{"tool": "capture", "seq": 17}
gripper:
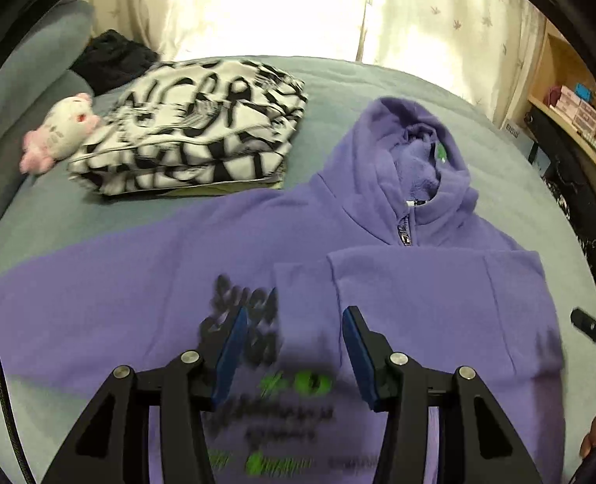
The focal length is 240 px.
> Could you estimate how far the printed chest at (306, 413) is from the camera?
About 0.13 metres from the camera.
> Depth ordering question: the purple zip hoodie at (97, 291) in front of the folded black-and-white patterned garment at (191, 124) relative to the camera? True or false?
True.
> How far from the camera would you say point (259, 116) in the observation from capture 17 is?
0.23 metres, roughly.
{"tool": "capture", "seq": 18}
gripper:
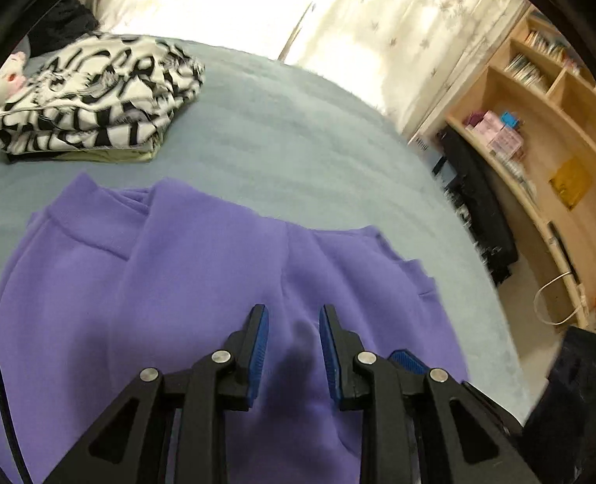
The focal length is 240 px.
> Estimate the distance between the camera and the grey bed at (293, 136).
The depth is 0.33 metres.
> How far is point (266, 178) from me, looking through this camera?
It's 0.23 metres away.
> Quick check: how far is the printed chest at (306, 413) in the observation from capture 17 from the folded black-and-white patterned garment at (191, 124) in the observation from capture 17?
Around 0.31 metres.
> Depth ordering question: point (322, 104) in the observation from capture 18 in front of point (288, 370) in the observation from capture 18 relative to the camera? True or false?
False.
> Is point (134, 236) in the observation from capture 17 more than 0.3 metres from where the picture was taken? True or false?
False.
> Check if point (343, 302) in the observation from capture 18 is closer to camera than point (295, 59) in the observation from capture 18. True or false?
True.
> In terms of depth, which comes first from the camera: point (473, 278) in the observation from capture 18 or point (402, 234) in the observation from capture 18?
That's point (402, 234) in the observation from capture 18.
